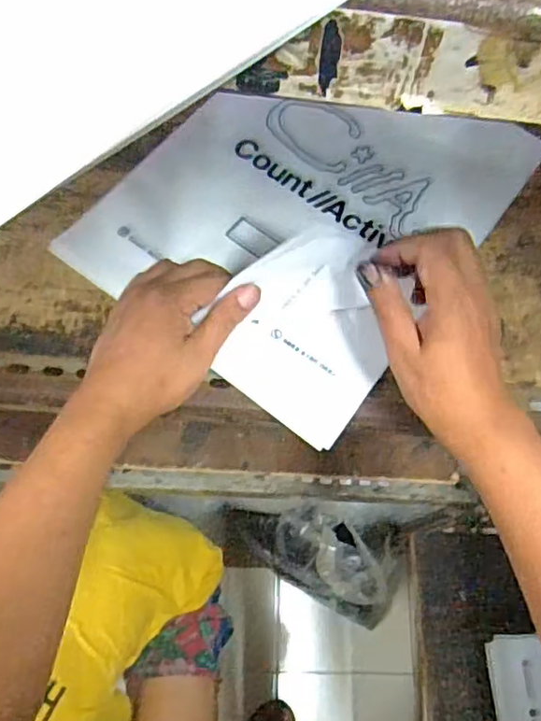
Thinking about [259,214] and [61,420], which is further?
[259,214]

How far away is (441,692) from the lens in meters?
0.899

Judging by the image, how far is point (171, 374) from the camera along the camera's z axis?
392mm

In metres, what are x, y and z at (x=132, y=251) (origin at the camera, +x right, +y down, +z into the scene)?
(-0.113, -0.089, 0.485)

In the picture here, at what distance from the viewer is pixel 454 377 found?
0.363 meters

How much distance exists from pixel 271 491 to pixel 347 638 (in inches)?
30.70

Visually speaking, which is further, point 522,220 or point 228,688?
point 228,688

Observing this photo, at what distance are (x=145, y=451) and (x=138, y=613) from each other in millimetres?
365

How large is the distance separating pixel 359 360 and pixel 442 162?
21.3cm

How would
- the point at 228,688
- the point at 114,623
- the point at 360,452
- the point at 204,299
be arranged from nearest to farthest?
1. the point at 204,299
2. the point at 360,452
3. the point at 114,623
4. the point at 228,688

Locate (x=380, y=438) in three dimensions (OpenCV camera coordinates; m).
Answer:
(0.145, 0.103, 0.777)

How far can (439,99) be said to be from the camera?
6.73 inches

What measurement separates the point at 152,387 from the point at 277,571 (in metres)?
1.103

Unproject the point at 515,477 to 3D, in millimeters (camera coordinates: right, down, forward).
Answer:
(142, 68, 342)

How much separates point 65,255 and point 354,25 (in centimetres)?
37.3

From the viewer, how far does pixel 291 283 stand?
0.437 meters

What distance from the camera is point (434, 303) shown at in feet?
1.195

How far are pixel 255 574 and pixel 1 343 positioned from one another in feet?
3.519

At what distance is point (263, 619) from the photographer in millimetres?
1382

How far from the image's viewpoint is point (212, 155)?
525mm

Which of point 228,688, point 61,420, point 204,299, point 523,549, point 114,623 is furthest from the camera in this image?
point 228,688

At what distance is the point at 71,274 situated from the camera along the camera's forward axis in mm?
471
